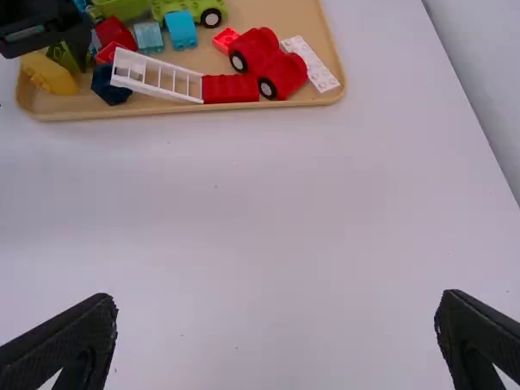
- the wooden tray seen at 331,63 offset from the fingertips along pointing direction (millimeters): 406
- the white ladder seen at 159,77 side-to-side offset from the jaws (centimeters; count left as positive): +13
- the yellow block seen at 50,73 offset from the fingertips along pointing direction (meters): 0.30
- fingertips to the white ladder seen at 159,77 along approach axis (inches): 13
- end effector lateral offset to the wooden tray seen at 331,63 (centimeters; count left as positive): -7
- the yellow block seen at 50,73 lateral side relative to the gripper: left
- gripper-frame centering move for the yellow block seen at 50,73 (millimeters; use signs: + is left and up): (+242, +27)
